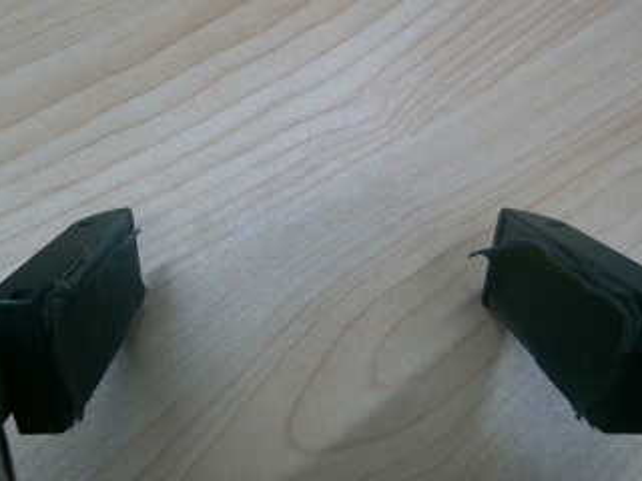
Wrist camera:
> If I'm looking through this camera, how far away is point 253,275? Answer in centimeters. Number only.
10.4
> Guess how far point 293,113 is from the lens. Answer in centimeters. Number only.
12.5
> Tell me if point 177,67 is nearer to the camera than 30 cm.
yes
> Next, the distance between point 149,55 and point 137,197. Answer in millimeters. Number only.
51
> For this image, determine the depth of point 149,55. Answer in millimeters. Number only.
129
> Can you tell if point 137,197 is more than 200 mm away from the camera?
no
